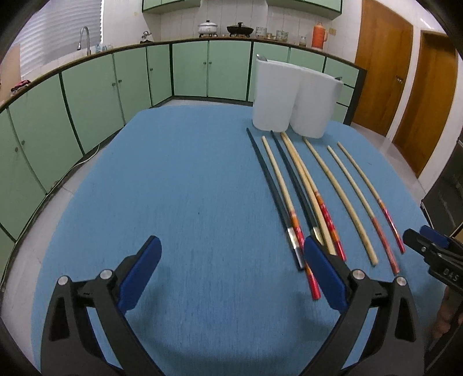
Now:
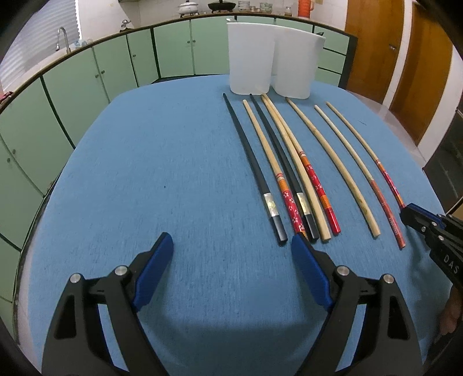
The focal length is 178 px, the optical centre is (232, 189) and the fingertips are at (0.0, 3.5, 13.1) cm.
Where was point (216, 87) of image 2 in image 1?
[239, 120]
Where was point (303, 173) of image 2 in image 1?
[318, 210]
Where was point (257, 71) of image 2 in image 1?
[279, 111]
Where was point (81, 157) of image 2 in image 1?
[104, 168]
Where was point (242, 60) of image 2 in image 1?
[267, 99]
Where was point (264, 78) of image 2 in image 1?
[285, 117]
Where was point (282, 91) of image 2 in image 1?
[300, 131]
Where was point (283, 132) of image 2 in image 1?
[301, 172]
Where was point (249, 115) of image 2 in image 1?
[267, 151]
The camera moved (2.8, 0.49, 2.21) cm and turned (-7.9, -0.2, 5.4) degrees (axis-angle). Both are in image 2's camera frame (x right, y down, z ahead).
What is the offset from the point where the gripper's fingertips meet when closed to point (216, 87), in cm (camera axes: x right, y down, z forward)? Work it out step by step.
In image 1: (239, 120)
Lens distortion: too large to triangulate
Depth by eye ≈ 27.8 cm
Right of the camera ≈ -2.8 cm
Down from the camera ≈ -18.2 cm
Offset = (right, down, depth) − fingertips = (-2.8, -18.2, 27.8) − (0.0, 3.5, 13.1) = (-2.8, -21.7, 14.7) cm
Between the fingers? no
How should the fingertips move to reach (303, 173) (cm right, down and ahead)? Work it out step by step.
In image 1: (318, 210)
Lens distortion: too large to triangulate
Depth by eye ≈ 14.7 cm
Right of the camera ≈ 6.2 cm
Down from the camera ≈ -1.4 cm
Offset = (right, down, depth) − fingertips = (6.2, -1.4, 14.7) − (0.0, 3.5, 13.1) = (6.2, -4.9, 1.6) cm
Between the fingers? no
